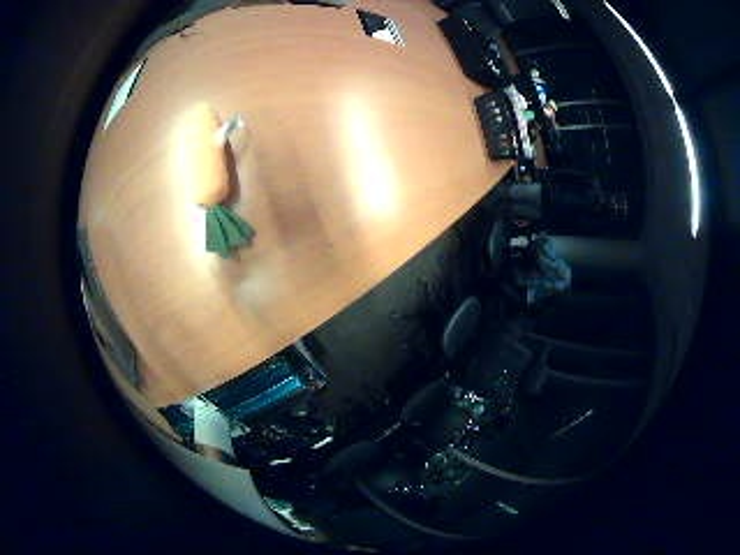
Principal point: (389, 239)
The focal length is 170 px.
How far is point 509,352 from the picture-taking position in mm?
1140

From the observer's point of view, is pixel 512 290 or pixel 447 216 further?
pixel 512 290

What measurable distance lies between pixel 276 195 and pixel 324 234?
10.5 centimetres

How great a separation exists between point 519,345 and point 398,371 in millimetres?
1206

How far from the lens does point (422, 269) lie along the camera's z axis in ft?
5.266

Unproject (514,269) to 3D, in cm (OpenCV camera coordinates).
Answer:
(123.8, 33.0, 146.7)

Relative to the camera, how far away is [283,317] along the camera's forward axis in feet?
0.810

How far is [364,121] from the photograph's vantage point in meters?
0.319

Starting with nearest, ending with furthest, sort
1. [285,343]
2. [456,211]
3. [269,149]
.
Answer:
[269,149] → [285,343] → [456,211]

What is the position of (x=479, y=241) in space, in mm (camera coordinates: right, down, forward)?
(1294, 76, 2323)

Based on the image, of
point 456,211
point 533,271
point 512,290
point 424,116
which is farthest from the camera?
point 512,290

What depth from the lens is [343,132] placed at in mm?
294

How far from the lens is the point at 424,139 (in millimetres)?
438

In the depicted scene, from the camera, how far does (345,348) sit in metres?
1.137

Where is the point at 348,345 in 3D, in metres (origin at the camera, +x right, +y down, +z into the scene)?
(-0.325, 0.832, 1.148)

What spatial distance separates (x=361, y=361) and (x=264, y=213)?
148.0cm

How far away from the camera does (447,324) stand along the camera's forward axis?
3.495 feet

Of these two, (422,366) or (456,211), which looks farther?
(422,366)

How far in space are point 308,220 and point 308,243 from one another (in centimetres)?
3.9

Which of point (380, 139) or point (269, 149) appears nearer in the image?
point (269, 149)

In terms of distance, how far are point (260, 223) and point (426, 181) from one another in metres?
0.397

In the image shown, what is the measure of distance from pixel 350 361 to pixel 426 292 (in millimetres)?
951

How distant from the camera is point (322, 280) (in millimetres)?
292
